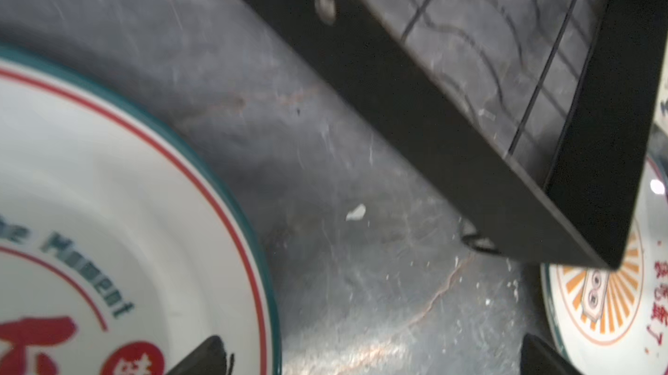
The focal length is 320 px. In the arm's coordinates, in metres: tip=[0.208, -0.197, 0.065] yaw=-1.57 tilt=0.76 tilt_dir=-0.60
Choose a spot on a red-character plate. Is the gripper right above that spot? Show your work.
Red-character plate: at (50, 201)
Spot straight below the gripper: (310, 303)
Gap right in the picture ~ -0.093 m
Gap up in the picture ~ 0.043 m
Picture right, in the arm's axes = (cos(yaw), sin(yaw)) = (cos(-1.57), sin(-1.57)) = (0.001, -1.000)
Picture up, in the arm's axes = (-sin(yaw), cos(yaw)) = (1.000, 0.001)
Move = gap right * picture right + gap up * picture up = -0.093 * (0.001, -1.000) + 0.043 * (1.000, 0.001) = (0.043, 0.093) m
New position = tip + move = (0.208, -0.197) + (0.043, 0.093) = (0.251, -0.104) m
Length of the move = sqrt(0.043**2 + 0.093**2) = 0.102 m
Lined up (within 0.02 m)? 0.102 >= 0.02, so no
